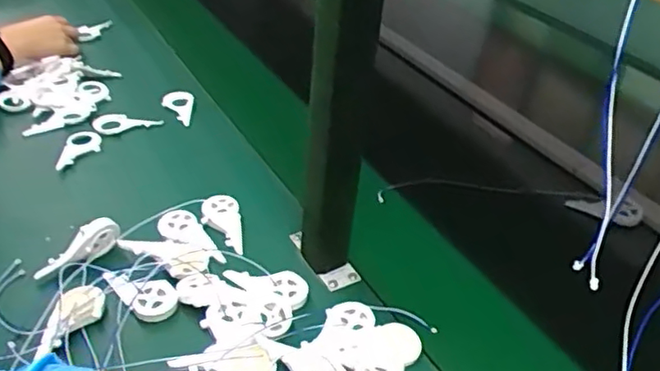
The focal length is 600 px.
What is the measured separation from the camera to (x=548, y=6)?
1.96 m

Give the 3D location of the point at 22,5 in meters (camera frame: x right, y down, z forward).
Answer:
(-0.661, -0.387, 1.290)

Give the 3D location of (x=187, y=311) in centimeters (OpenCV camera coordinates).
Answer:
(-14.3, 12.6, 60.0)

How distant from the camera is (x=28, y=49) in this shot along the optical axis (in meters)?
0.99

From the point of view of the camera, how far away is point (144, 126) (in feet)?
2.91

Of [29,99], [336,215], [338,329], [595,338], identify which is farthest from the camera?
[595,338]

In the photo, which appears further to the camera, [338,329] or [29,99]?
[29,99]

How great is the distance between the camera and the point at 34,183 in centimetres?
77.0

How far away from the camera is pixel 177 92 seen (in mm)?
953

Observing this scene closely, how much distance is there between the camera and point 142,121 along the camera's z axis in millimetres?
890

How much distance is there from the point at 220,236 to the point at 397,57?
54.7 centimetres

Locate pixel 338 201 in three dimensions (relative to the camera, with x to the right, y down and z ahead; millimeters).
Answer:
(9, 17, 650)

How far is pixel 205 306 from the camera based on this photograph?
0.60 meters

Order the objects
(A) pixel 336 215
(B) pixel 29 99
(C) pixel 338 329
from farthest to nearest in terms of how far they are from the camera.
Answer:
(B) pixel 29 99
(A) pixel 336 215
(C) pixel 338 329

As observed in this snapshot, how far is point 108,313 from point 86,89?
1.503 feet

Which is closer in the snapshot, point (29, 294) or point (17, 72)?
point (29, 294)

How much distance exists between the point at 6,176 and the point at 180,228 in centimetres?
26.8

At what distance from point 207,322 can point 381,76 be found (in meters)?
0.66

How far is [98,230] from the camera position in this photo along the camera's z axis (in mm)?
645

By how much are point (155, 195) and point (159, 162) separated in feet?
0.19

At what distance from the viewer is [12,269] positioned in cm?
63.3

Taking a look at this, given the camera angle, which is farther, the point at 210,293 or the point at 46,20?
the point at 46,20

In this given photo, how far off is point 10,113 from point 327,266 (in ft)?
1.74
